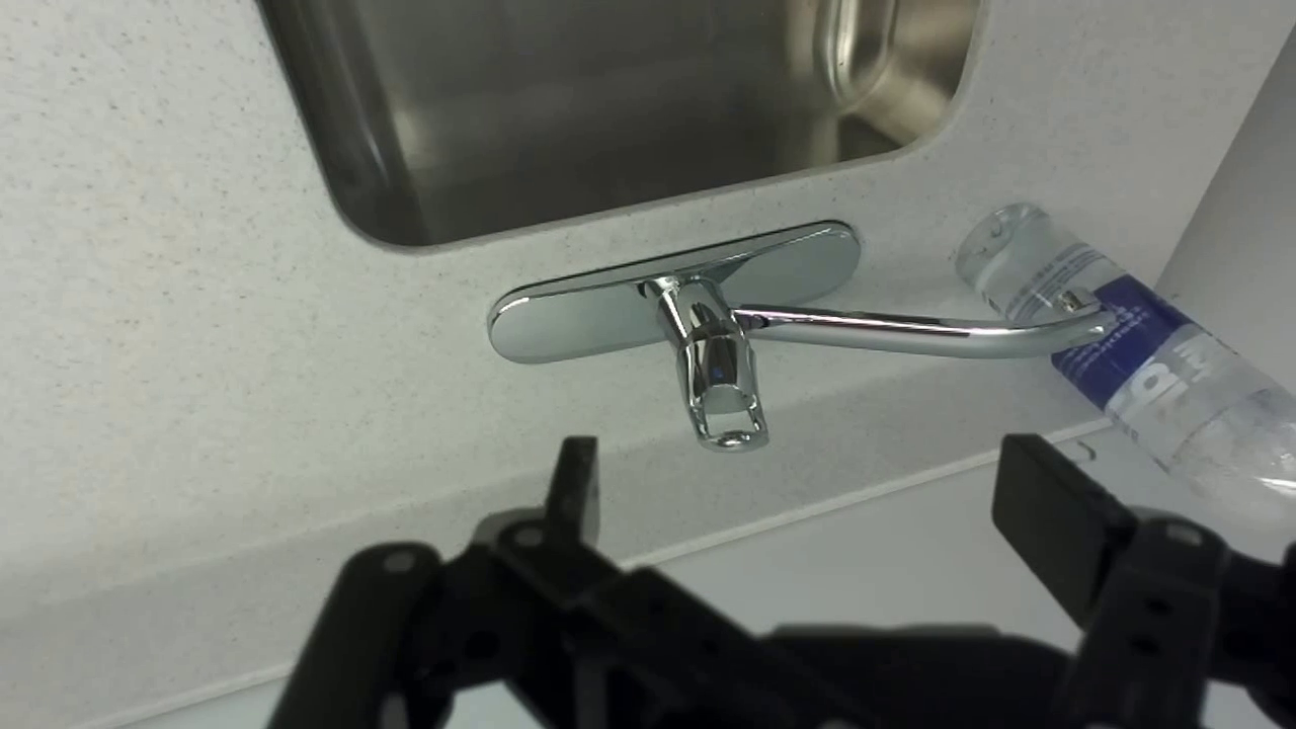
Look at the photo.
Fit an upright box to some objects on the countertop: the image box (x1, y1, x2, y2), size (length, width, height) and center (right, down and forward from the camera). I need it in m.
chrome faucet: [488, 223, 1115, 453], [0.386, 0.059, 0.147], [0.109, -0.020, 0.455] m

